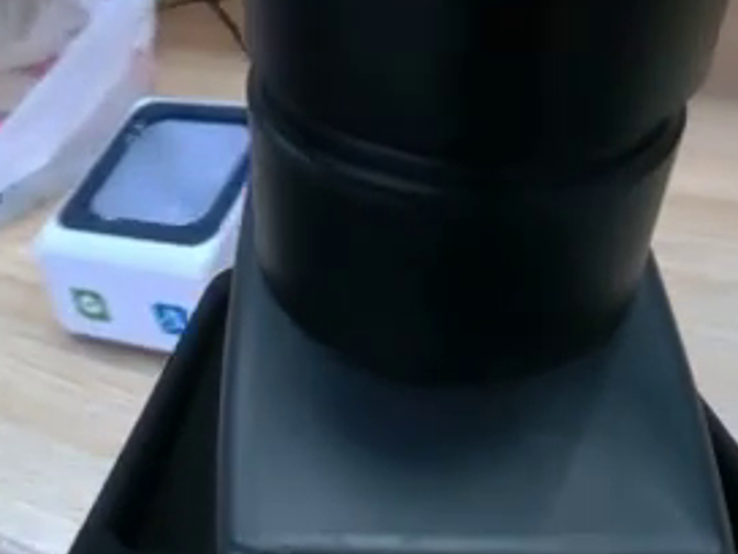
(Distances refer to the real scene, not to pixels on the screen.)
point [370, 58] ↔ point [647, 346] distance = 4 cm.
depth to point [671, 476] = 7 cm.
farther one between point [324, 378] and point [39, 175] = Point [39, 175].
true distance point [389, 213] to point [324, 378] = 2 cm.
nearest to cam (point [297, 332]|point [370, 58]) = Point [370, 58].
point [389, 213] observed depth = 7 cm.
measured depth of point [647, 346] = 8 cm.
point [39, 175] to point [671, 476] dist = 51 cm.
